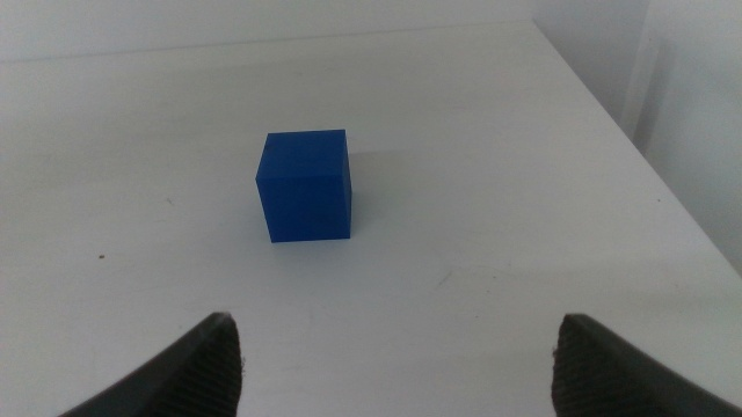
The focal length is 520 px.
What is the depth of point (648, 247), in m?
0.309
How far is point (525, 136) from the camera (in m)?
0.413
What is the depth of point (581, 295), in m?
0.284
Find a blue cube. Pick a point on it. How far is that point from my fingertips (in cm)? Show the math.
Where the fingertips would meet: at (395, 352), depth ≈ 11.9 cm
Blue cube: at (305, 184), depth ≈ 30.3 cm
Forward = object depth - fingertip depth = 30.3 - 11.9 = 18.4 cm
Right of the fingertips ≈ -4.1 cm
Down from the fingertips ≈ -4.7 cm
Straight-line distance = √(forward² + right² + down²) = √(18.4² + (-4.1)² + (-4.7)²) = 19.4 cm
